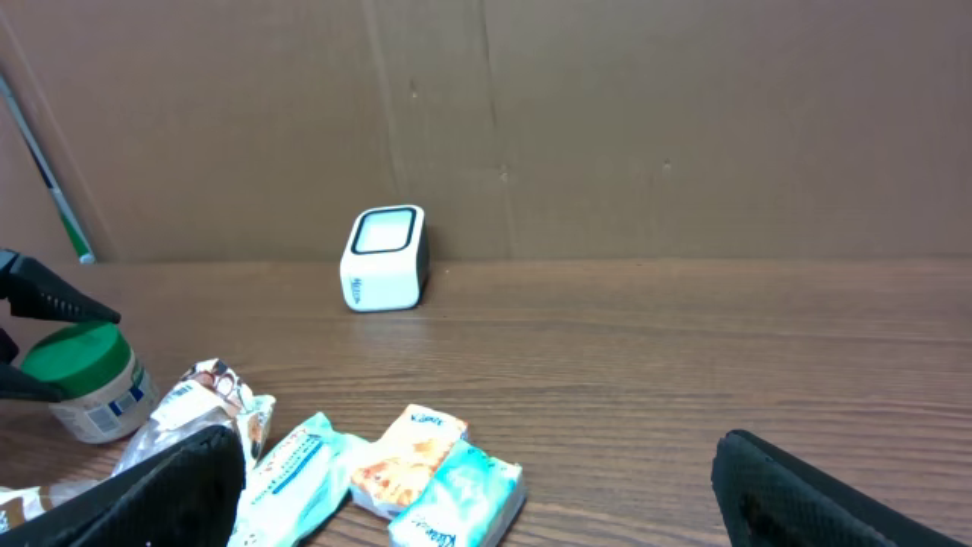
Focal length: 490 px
[INFO] fingertip plane to the barcode at 99,415: 0.238 m.
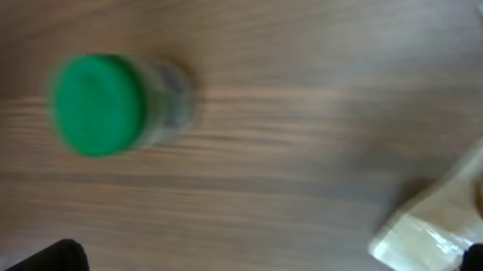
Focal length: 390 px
[INFO] fingertip plane to the green-lidded jar at 122,97: 0.147 m.
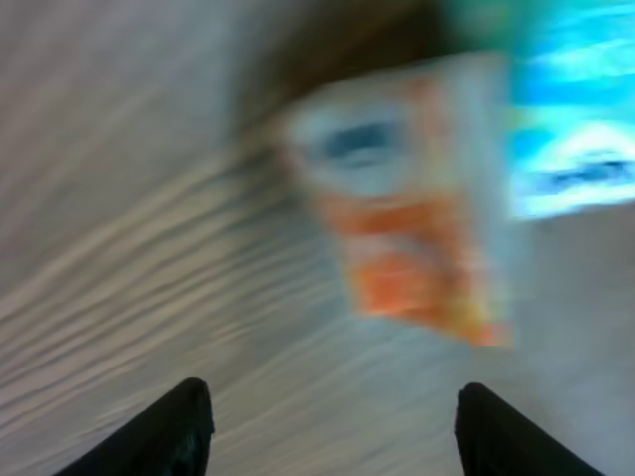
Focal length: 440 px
[INFO] fingertip plane to the orange-and-white Kleenex tissue pack at 393,137: 0.029 m.
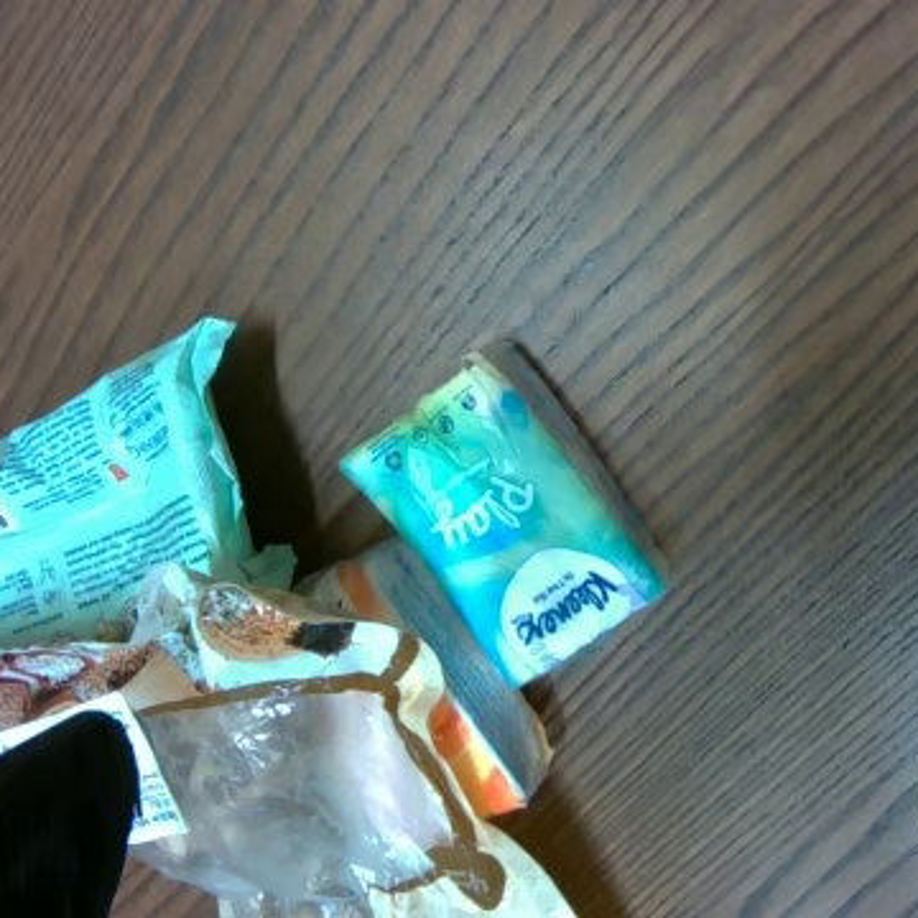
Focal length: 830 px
[INFO] fingertip plane to the teal packet at 483,475: 0.105 m.
